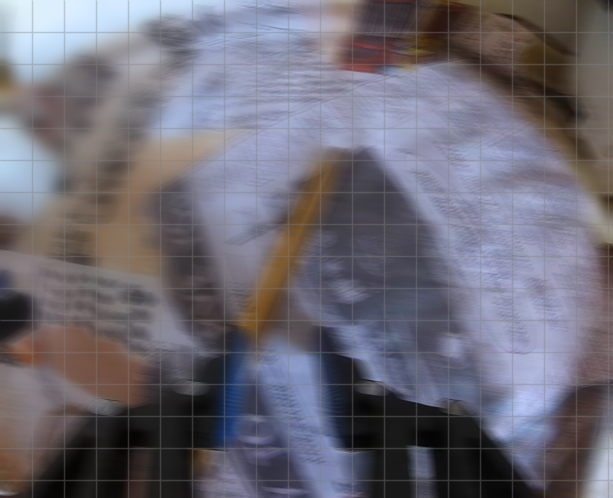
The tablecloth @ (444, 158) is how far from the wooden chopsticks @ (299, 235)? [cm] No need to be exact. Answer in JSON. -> {"value_cm": 10}
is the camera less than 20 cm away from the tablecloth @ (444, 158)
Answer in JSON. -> {"value": true}
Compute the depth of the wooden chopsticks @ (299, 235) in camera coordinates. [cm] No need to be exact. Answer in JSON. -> {"value_cm": 14}
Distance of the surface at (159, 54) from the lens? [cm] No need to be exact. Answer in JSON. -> {"value_cm": 24}
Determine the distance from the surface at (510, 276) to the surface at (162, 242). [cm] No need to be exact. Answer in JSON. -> {"value_cm": 20}
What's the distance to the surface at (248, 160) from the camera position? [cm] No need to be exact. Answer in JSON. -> {"value_cm": 17}
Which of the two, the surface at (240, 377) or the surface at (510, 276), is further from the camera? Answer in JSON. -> {"value": "surface at (510, 276)"}
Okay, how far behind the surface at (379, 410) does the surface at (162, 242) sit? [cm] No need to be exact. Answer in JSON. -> {"value_cm": 9}
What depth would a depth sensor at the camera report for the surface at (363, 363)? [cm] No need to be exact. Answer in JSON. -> {"value_cm": 12}
